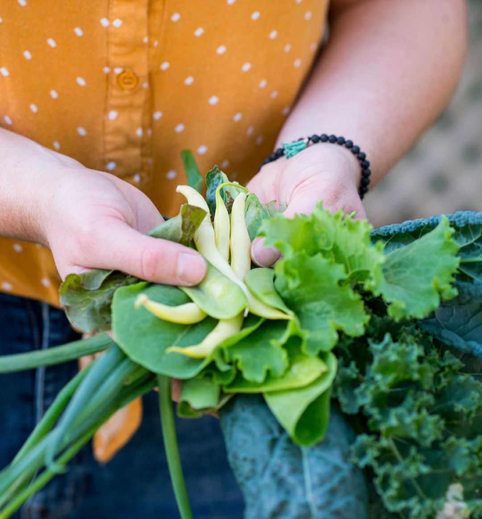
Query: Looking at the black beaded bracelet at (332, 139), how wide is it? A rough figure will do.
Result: 65 mm
